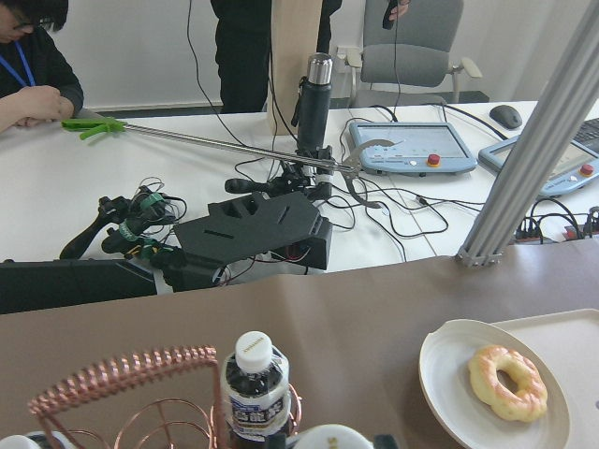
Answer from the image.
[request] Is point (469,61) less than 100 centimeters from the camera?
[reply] no
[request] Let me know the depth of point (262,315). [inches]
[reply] 25.7 inches
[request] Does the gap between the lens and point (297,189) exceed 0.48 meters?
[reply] yes
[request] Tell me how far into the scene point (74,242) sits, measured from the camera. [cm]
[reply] 81.2 centimeters
